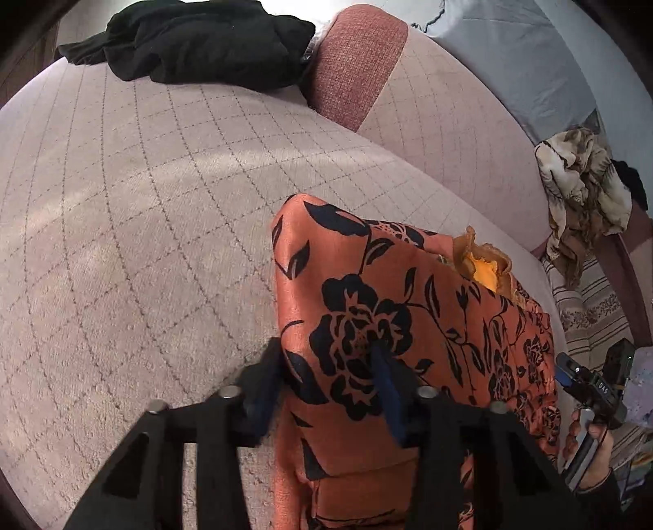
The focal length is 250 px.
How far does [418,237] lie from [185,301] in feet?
0.595

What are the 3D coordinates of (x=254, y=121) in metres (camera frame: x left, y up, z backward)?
(0.066, 0.150, -0.196)

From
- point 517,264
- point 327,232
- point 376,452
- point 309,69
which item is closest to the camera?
point 376,452

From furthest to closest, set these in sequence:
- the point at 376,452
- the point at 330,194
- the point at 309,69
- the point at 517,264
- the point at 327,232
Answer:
the point at 517,264
the point at 309,69
the point at 330,194
the point at 327,232
the point at 376,452

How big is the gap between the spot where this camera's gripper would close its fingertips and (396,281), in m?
0.052

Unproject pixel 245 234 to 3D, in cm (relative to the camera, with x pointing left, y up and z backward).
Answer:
(4.7, 2.7, -14.4)

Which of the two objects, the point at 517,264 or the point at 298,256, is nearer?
the point at 298,256

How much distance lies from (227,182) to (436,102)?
12.61 inches

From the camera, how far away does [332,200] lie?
0.195 m

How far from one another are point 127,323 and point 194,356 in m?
0.038

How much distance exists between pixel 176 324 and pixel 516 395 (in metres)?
0.293

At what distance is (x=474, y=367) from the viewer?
0.497 ft

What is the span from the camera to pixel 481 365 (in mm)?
158

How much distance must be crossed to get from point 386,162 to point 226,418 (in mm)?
307

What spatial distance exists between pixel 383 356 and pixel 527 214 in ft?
1.877

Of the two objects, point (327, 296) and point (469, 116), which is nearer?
point (327, 296)

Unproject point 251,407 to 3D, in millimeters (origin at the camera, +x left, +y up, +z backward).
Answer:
(23, -40, -70)

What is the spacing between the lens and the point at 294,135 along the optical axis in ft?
0.710

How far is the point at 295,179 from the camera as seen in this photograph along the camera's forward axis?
0.186 m

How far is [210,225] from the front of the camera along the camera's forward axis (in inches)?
5.31

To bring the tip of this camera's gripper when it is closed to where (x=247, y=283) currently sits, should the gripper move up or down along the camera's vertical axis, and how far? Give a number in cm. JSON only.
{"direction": "up", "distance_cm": 3.3}

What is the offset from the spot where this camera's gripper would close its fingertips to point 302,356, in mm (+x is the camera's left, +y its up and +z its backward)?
(9, 4, 32)

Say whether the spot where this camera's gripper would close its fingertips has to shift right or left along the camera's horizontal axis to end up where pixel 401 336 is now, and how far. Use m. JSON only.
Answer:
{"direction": "right", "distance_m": 0.040}

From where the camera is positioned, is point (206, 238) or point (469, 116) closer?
point (206, 238)

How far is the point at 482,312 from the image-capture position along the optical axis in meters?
0.183

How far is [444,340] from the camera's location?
142 millimetres

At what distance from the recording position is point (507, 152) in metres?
0.327
